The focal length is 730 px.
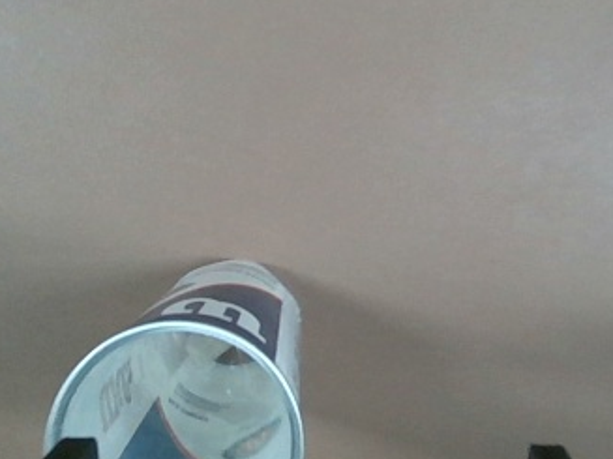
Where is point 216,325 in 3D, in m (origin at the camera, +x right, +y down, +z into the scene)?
(-0.029, 0.031, 0.243)

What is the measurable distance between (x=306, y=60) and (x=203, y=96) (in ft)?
0.21

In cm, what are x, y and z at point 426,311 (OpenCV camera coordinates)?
(7.2, 4.9, 43.1)

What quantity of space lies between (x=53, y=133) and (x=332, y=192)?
16.2 cm

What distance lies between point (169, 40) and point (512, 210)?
224mm

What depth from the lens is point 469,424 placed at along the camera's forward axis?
1.430 ft

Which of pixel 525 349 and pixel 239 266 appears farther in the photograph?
pixel 525 349

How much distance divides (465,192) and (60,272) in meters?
0.24

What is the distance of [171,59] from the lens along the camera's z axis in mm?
420

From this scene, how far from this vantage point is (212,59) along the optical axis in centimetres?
42.0

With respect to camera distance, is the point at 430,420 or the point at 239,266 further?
the point at 430,420

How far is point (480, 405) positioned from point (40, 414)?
10.17 inches

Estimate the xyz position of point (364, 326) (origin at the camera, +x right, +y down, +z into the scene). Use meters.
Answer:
(0.035, 0.058, 0.431)

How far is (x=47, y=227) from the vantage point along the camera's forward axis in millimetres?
425

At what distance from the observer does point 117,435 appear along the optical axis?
25.8cm

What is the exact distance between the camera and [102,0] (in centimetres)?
41.7

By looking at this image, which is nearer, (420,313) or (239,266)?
(239,266)

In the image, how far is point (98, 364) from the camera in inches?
9.31

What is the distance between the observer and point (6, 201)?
1.391 ft

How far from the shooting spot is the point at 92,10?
0.42 metres

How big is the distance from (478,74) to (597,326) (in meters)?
0.17
